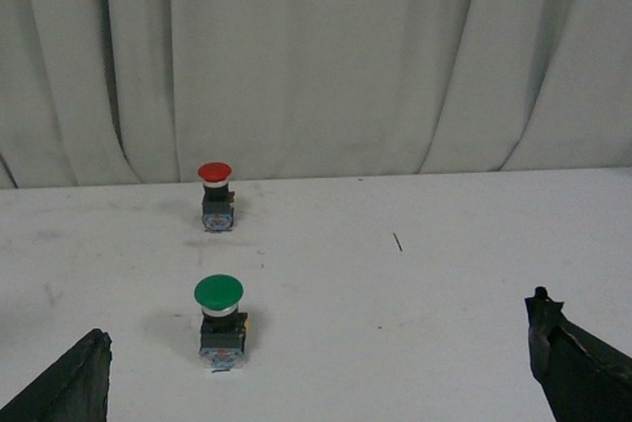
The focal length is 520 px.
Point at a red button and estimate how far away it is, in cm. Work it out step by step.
Pixel: (216, 170)
Opposite edges: (197, 172), (230, 172)
Apparent size = 230 - 197 = 33 px
Actual size ≈ 3.7 cm
Distance = focal length * actual size / apparent size = 520 * 3.7 / 33 = 58.3 cm
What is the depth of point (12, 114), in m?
0.643
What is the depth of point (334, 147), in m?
0.692
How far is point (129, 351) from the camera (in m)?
0.456
